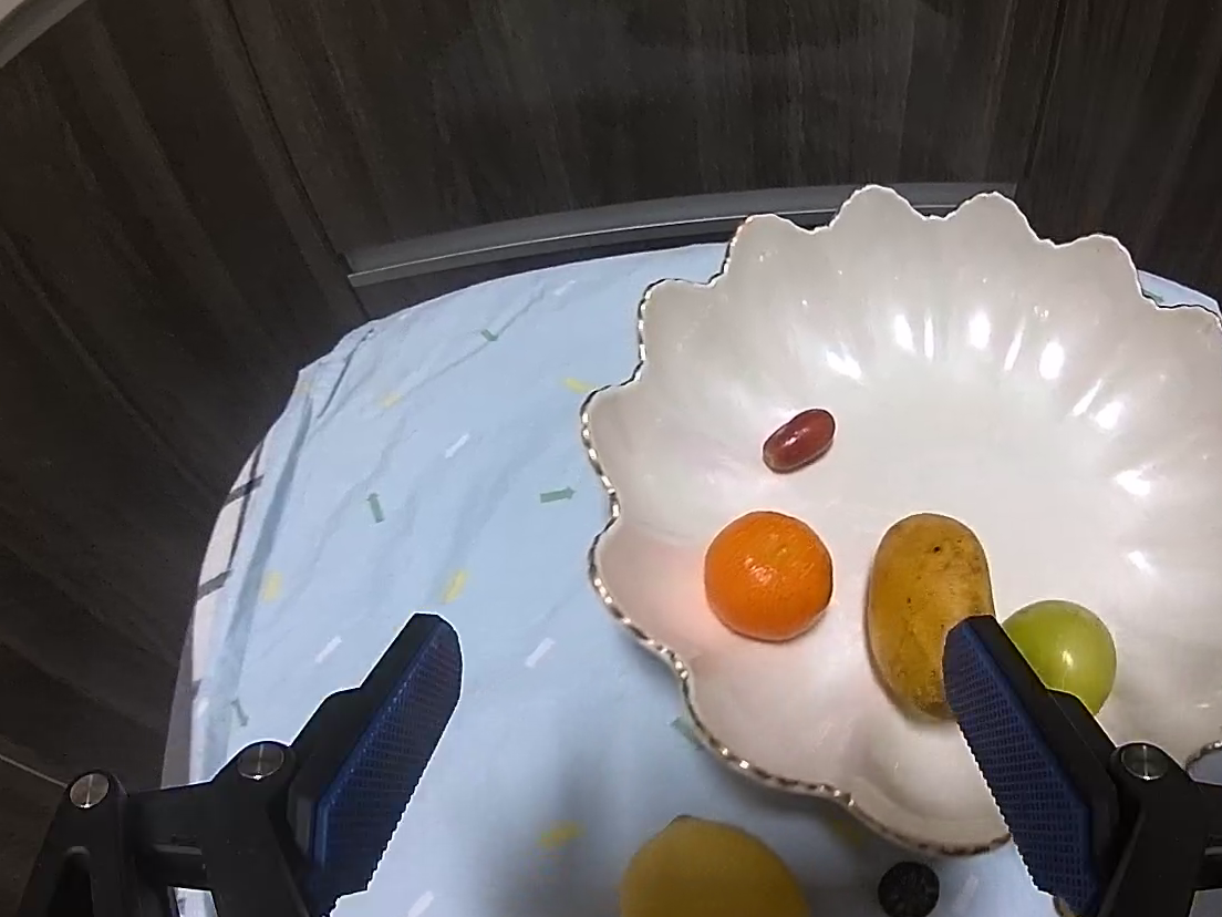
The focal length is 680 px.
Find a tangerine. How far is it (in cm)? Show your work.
Pixel: (767, 567)
Edges: (768, 511), (768, 640)
Size in pixels = 640 − 511 = 129 px
Physical size ≈ 4.5 cm
Depth = focal length × physical size / size in pixels = 680 × 4.5 / 129 = 23.7 cm
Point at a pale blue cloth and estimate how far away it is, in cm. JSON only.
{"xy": [423, 462], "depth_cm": 30.7}
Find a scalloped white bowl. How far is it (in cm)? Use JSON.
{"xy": [1001, 382], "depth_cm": 30.5}
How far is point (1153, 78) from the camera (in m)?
0.412
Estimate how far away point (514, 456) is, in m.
0.307
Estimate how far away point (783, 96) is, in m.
0.442
